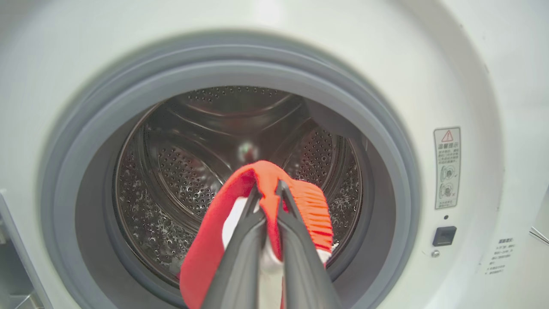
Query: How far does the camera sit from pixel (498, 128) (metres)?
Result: 0.139 metres
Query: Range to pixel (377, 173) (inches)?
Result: 6.3 inches
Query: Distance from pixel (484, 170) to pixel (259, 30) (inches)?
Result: 7.6 inches
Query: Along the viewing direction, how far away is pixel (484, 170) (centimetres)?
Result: 15.4 centimetres
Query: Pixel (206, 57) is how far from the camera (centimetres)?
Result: 11.8 centimetres
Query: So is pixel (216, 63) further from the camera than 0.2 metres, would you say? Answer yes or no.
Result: no
